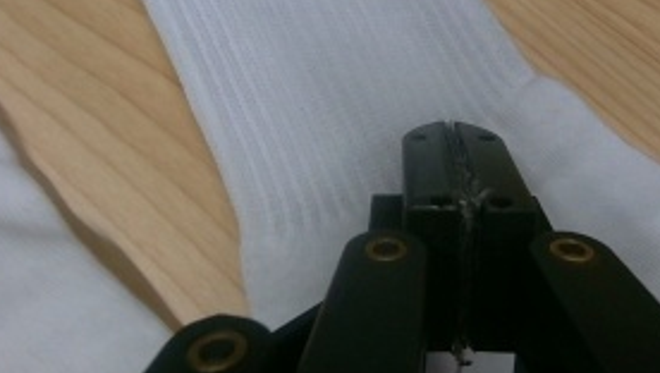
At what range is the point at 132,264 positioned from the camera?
0.368ft

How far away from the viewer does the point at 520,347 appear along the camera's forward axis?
3.01 inches

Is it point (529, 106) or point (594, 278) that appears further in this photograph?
point (529, 106)

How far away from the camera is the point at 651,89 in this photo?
0.12 meters

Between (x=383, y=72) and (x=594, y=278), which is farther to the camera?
(x=383, y=72)

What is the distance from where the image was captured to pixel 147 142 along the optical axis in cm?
11.7

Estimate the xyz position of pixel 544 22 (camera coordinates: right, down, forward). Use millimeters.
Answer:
(52, -40, 119)

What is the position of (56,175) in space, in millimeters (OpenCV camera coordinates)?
(-56, -3, 116)

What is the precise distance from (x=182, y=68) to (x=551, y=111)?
0.09 metres

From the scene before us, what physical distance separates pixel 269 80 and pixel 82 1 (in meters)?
0.05

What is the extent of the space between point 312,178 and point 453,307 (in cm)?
4.6

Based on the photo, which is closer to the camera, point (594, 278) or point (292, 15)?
point (594, 278)

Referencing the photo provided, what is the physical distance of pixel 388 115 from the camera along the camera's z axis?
116 mm

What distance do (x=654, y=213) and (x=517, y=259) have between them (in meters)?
0.06

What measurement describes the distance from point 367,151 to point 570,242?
0.05 metres

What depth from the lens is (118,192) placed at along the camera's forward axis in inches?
4.52

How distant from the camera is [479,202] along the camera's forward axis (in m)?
0.07

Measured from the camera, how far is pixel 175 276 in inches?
4.38

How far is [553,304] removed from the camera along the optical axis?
0.06m

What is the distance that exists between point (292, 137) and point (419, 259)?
0.05 metres

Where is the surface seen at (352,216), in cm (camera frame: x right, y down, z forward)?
(0.5, 0.6, 11.0)
